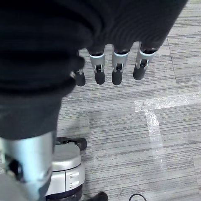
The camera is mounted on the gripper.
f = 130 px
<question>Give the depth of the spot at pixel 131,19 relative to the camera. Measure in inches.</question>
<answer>About 2.8 inches</answer>
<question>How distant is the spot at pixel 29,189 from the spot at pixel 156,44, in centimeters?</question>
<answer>About 14.7 centimeters</answer>
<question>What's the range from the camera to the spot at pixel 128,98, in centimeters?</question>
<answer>About 62.5 centimeters</answer>
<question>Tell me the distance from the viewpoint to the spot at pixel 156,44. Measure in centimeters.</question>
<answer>About 10.0 centimeters</answer>
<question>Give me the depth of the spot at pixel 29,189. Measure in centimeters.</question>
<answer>About 10.1 centimeters</answer>
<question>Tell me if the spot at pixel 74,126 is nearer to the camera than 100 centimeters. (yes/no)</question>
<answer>Yes</answer>
